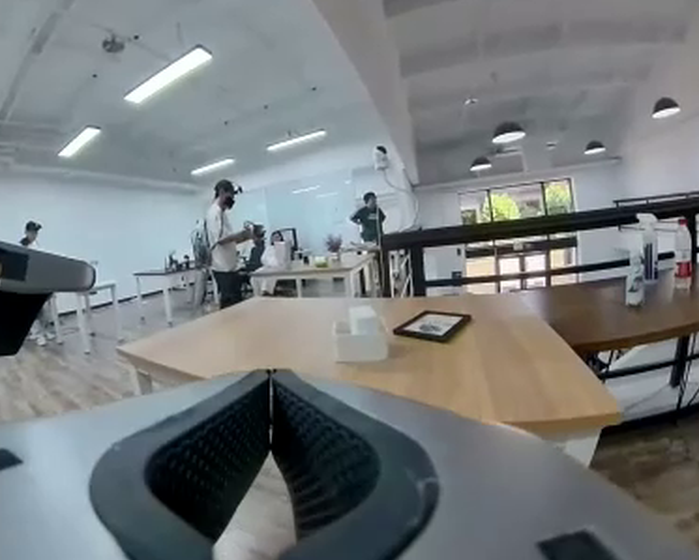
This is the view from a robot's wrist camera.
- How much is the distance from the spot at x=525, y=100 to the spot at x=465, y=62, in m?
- They're about 1.95 m apart.
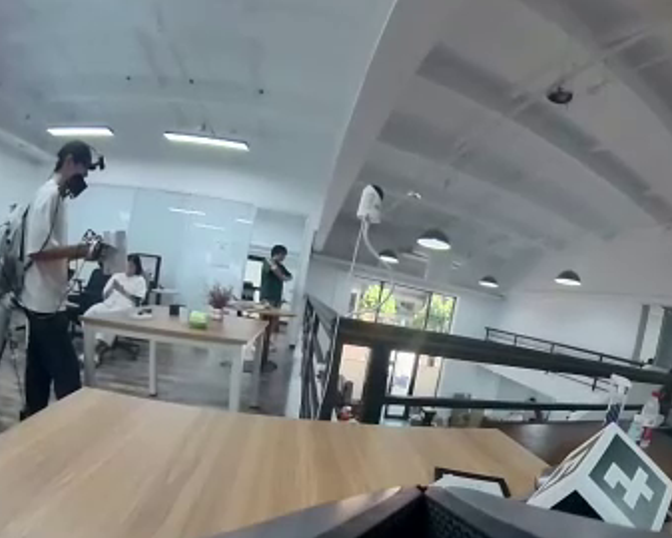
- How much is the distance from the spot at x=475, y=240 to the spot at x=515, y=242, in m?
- They're about 0.89 m apart.
